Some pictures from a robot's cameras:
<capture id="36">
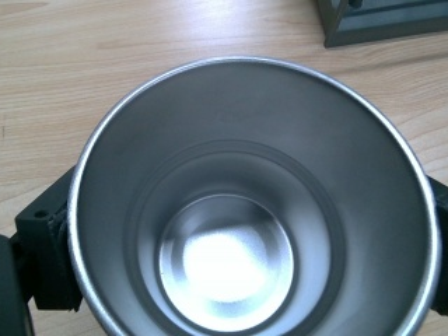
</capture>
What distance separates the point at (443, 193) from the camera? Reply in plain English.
It's roughly 7.8 centimetres from the lens.

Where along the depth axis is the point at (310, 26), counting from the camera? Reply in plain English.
I'd say 21.4 centimetres.

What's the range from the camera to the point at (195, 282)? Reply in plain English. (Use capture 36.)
The camera is 11.1 centimetres from the point at (195, 282).

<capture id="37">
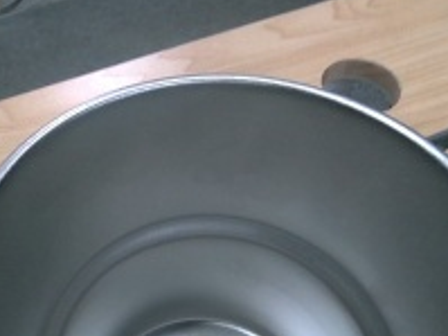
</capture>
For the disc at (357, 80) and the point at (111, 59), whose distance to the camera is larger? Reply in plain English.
That would be the point at (111, 59).

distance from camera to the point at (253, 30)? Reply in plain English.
Around 35.7 centimetres.

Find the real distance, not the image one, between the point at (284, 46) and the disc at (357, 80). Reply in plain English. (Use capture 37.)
They're about 5.4 centimetres apart.

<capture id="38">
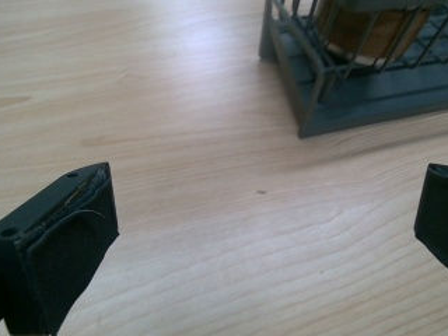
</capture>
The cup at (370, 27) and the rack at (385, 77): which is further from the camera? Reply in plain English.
The rack, by depth.

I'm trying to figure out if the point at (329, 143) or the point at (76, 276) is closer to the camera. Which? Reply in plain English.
the point at (76, 276)

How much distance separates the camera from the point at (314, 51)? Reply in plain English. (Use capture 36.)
20.3 centimetres from the camera.

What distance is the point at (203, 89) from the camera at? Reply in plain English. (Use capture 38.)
24.4 centimetres from the camera.

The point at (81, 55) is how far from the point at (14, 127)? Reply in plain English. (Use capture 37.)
About 109.7 centimetres, straight-line.

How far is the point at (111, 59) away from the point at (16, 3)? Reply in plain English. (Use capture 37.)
41.3 centimetres

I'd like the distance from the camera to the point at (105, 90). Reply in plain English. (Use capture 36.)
The point at (105, 90) sits about 18.2 centimetres away.

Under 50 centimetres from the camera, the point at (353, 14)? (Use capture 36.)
Yes.

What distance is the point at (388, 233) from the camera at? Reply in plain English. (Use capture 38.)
Approximately 18.2 centimetres.

